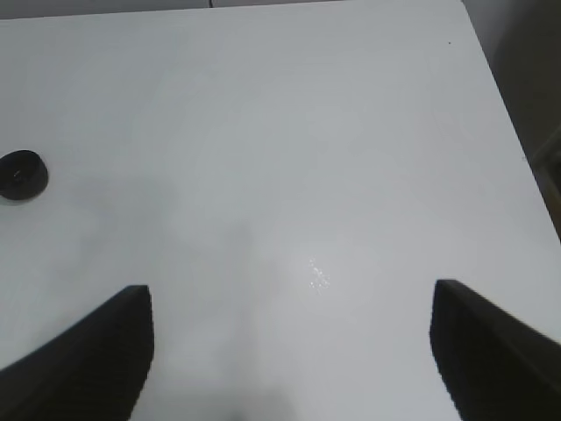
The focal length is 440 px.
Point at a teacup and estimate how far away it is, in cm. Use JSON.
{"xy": [22, 174], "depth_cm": 42.2}
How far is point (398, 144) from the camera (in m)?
0.459
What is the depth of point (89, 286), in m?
0.375
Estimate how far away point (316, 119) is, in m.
0.479
